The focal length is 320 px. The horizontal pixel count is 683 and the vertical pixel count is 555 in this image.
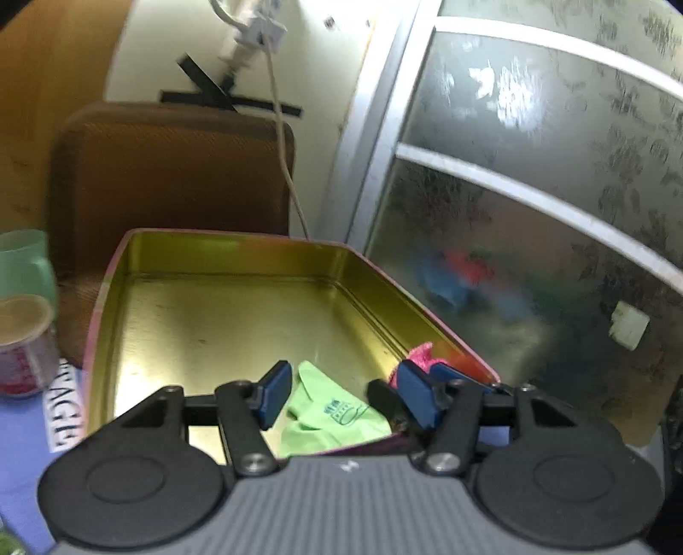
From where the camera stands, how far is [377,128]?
0.526 m

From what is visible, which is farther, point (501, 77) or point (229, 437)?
point (501, 77)

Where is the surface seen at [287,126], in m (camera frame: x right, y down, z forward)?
(-0.093, -0.252, 0.434)

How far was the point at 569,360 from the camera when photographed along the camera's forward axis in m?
0.392

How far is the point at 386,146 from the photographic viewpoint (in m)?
0.529

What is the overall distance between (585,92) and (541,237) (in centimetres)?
24.6

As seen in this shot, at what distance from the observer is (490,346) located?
0.486 m

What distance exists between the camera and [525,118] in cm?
37.4

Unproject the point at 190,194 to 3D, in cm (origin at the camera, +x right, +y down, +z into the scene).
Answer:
(-20.3, -12.5, 36.0)

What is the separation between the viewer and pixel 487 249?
18.06 inches

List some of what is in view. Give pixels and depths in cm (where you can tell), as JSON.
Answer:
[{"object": "frosted glass door", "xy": [533, 213]}, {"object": "green mug", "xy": [24, 265]}, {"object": "green cloth", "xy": [328, 416]}, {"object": "pink cloth", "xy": [420, 354]}, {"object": "blue tablecloth", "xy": [25, 432]}, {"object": "pink tin box", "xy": [239, 293], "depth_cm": 38.1}]

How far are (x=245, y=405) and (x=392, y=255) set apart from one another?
0.515 m

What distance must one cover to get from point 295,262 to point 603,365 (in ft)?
1.592

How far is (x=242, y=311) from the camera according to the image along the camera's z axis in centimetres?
35.3

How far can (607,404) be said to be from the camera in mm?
350

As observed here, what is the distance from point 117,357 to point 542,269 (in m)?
0.525

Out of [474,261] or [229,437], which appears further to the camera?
[474,261]
